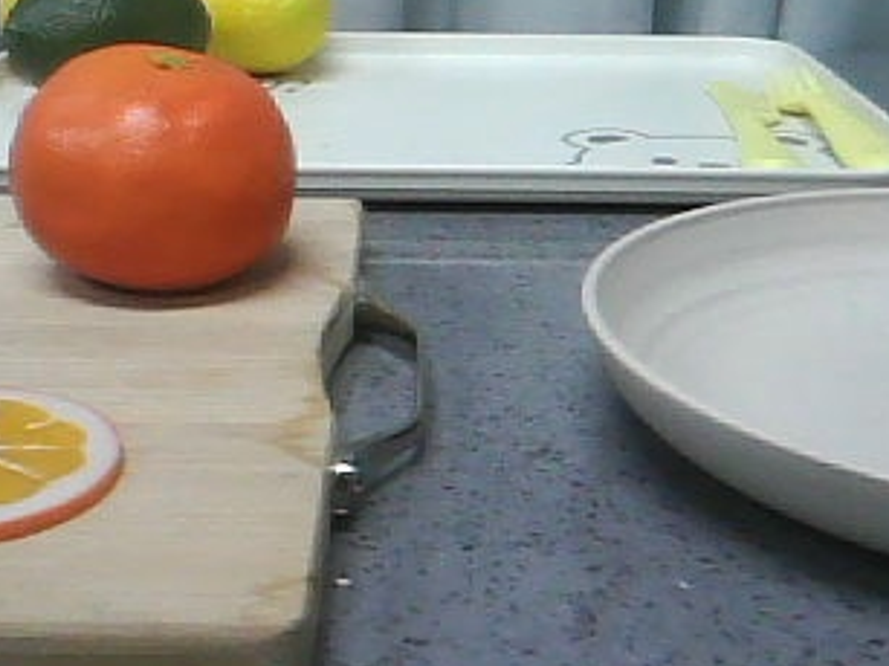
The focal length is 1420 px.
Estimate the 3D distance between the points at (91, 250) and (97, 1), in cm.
26.9
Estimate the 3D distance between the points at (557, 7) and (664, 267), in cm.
42.0
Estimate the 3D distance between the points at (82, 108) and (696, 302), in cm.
16.2
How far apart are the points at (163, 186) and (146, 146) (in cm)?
1.0
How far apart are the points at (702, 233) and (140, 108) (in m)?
0.152
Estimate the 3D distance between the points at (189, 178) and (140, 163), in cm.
1.2
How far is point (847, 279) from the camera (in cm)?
39.1
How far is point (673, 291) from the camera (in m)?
0.369
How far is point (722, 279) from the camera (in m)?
0.381
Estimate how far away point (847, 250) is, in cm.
39.6
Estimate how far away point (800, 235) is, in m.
0.394
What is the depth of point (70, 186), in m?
0.332
